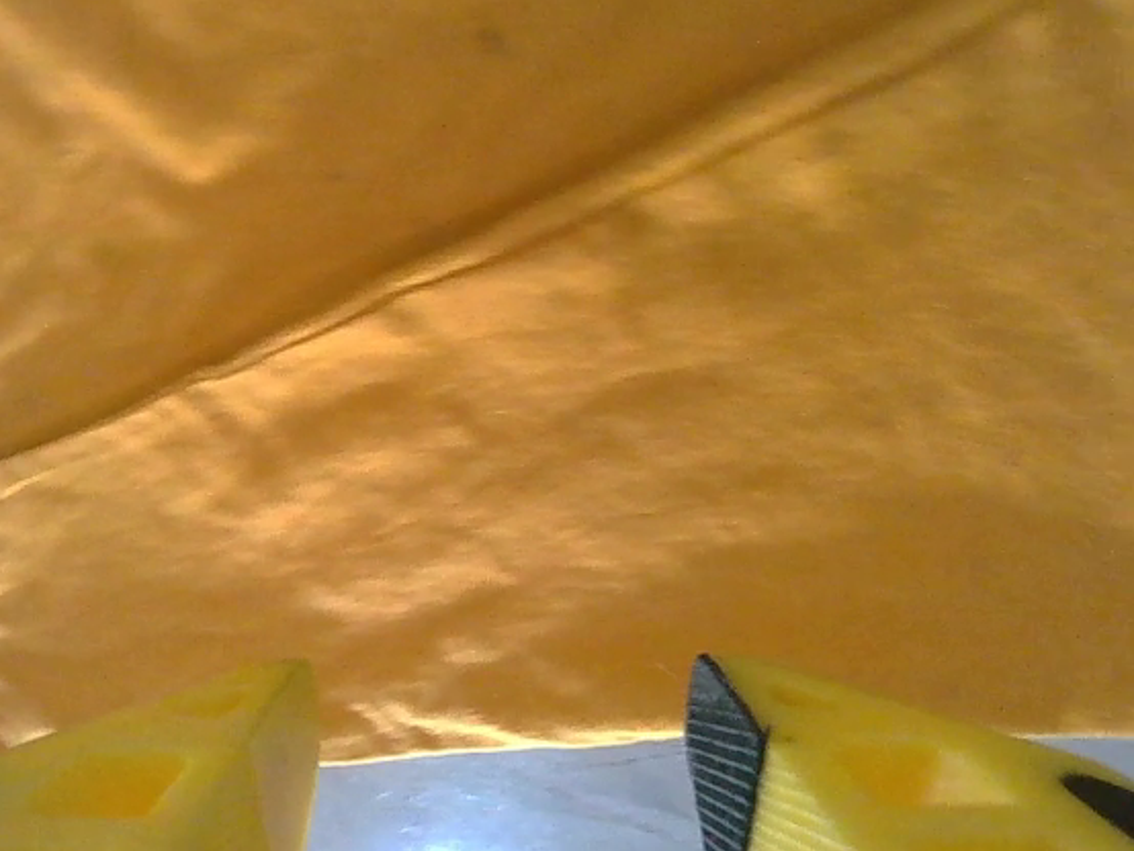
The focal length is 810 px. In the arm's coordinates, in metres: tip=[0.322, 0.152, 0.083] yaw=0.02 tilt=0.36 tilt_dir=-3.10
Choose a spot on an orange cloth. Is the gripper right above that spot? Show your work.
Orange cloth: pixel (459, 209)
Going straight down, the gripper lands at: (628, 430)
Offset right in the picture ≈ -0.032 m
Offset up in the picture ≈ 0.039 m
Picture right, in the arm's axes = (cos(yaw), sin(yaw)) = (cos(0.02), sin(0.02)) = (1.000, 0.020)
Picture up, in the arm's axes = (-sin(yaw), cos(yaw)) = (-0.020, 1.000)
Move = offset right × picture right + offset up × picture up = -0.032 × (1.000, 0.020) + 0.039 × (-0.020, 1.000) = (-0.033, 0.038) m
Target = tip + move = (0.322, 0.152) + (-0.033, 0.038) = (0.289, 0.190) m
Length of the move = √((-0.033)² + 0.038²) = 0.050 m
Lined up (within 0.02 m)? 0.050 ≥ 0.02, so no
